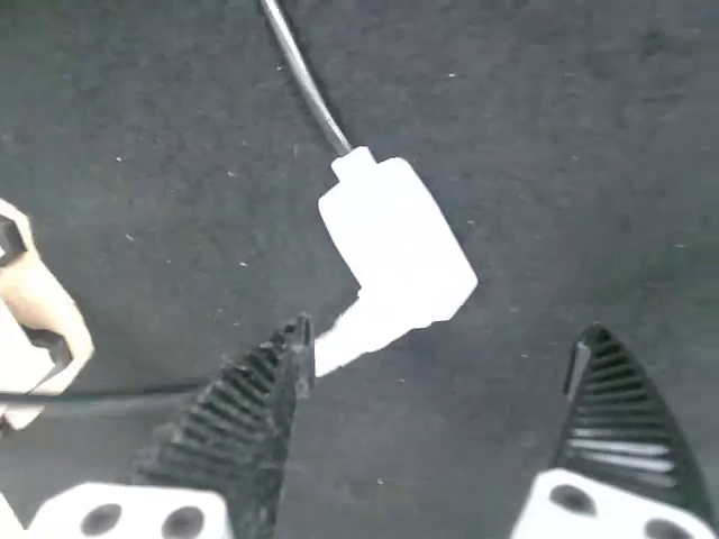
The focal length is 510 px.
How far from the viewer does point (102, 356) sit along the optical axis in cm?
21.1

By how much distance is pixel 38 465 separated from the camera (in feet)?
0.81

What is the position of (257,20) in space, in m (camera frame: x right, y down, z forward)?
(-0.028, -0.070, 0.148)

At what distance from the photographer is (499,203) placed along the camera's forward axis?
0.557 feet

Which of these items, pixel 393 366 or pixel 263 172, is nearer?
pixel 263 172

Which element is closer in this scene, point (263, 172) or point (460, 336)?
point (263, 172)

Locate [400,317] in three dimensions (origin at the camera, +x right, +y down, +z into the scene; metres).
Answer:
(0.018, 0.021, 0.192)

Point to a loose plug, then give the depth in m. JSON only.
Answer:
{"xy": [393, 253], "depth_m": 0.179}

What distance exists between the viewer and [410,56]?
0.15 meters

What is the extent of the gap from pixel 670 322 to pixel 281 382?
0.506 ft

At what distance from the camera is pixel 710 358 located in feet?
0.64

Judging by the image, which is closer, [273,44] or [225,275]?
[273,44]

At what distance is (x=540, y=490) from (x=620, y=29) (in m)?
0.13

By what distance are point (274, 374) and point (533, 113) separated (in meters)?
0.11

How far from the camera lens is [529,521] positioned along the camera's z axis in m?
0.07

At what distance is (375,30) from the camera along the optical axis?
147 mm

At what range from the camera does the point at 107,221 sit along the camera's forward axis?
0.18 metres

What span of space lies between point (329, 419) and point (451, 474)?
0.06 meters
